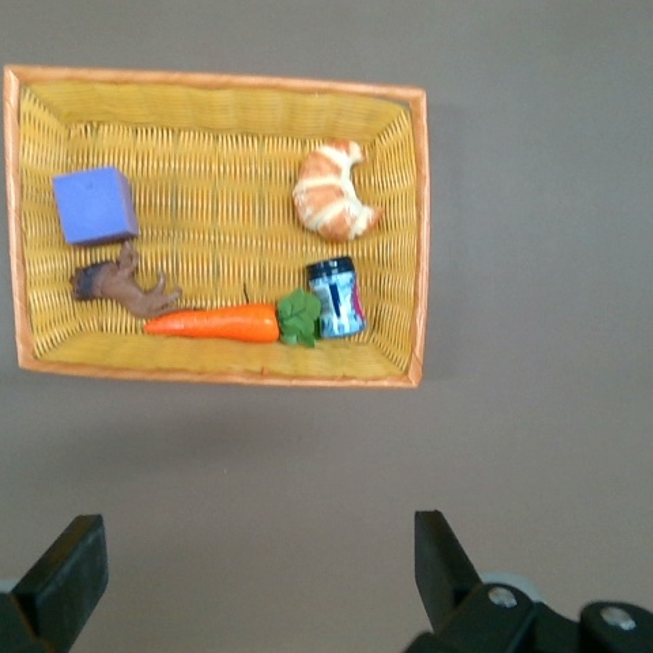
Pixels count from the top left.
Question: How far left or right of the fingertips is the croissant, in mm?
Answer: 45 mm to the right

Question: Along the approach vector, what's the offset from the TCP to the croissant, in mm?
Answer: 371 mm

